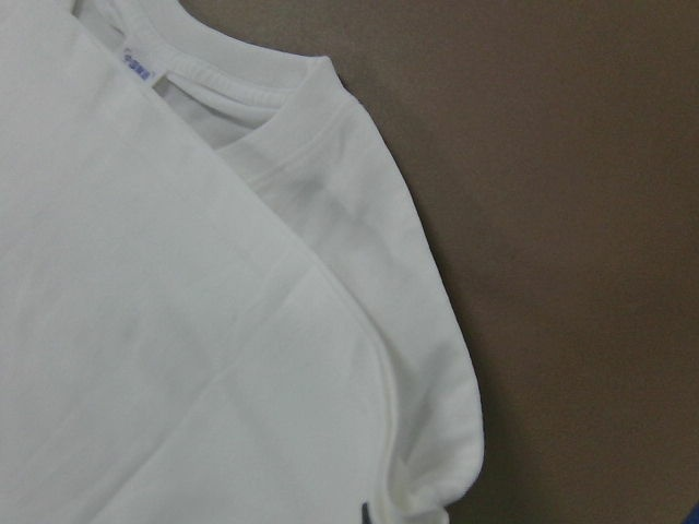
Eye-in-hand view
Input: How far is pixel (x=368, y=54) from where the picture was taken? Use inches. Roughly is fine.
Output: 9
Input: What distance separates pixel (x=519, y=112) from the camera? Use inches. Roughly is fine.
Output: 8
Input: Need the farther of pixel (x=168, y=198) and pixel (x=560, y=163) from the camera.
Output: pixel (x=168, y=198)
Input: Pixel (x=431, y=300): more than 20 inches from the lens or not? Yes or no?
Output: No
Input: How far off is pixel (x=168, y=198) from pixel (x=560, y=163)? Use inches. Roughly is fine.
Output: 7
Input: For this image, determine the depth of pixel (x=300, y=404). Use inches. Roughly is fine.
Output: 8
